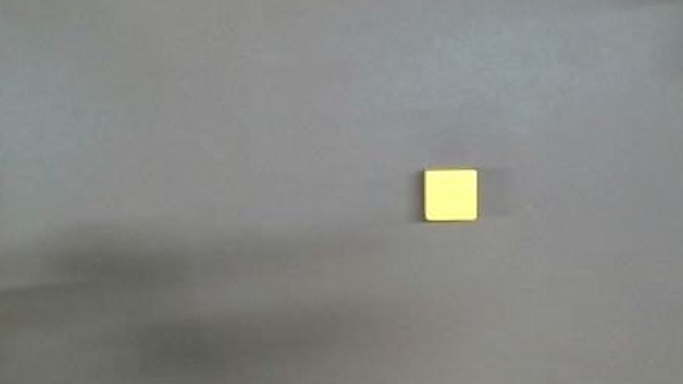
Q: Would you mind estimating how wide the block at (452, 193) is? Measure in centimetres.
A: 5.9 cm
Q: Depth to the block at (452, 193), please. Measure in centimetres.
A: 60.5 cm
